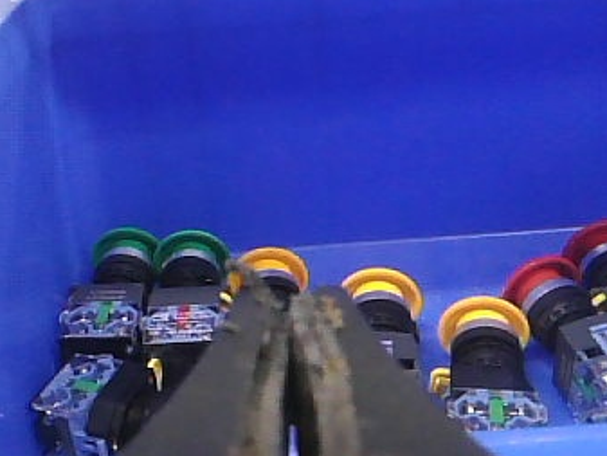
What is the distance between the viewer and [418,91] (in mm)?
433

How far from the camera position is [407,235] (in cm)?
47.6

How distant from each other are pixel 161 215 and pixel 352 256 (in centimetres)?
10.3

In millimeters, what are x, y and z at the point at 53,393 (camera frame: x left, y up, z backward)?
(99, -65, -357)

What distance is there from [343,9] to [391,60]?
35mm

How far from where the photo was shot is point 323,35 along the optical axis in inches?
16.34

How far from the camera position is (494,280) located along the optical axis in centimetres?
44.8

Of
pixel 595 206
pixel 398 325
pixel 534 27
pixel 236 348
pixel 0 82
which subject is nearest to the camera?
pixel 236 348

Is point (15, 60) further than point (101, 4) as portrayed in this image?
No

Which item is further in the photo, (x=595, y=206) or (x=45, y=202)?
(x=595, y=206)

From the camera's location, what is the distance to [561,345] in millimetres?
368

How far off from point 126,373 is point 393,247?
6.70 inches

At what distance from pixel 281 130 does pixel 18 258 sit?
0.481 feet

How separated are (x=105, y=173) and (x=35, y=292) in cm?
9.0

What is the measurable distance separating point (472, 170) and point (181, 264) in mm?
157

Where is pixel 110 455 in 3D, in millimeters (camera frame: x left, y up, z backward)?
(74, -86, -348)

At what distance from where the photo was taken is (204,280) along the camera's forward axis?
16.31 inches

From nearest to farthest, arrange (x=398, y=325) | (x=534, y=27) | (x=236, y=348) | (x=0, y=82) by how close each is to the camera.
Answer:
(x=236, y=348)
(x=0, y=82)
(x=398, y=325)
(x=534, y=27)

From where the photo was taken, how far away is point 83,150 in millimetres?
433

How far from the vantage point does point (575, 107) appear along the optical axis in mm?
441

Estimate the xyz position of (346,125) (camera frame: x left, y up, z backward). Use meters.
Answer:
(-0.022, 0.052, -0.441)

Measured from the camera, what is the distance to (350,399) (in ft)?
0.290
